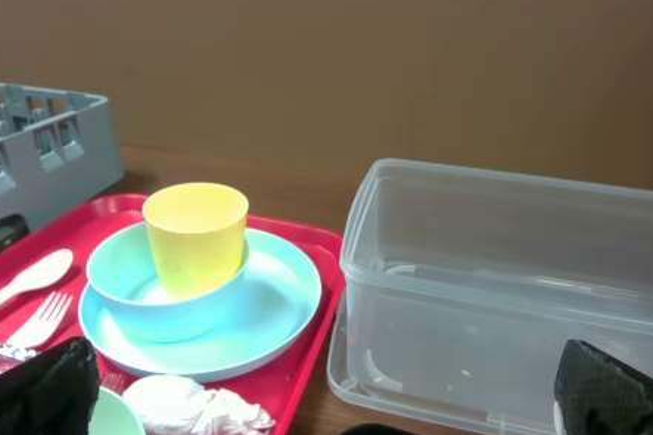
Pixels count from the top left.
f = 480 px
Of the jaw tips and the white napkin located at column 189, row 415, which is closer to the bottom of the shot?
the white napkin located at column 189, row 415

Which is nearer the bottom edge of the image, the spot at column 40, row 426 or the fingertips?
the spot at column 40, row 426

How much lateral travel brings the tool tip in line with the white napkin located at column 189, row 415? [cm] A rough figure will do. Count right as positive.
-8

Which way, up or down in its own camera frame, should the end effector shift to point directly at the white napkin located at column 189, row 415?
down

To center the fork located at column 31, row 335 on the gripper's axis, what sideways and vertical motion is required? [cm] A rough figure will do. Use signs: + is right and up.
-21, -17

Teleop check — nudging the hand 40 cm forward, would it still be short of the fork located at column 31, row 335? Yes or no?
no

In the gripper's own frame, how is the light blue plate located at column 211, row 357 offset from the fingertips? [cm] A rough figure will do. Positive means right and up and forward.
-8, -18, 18

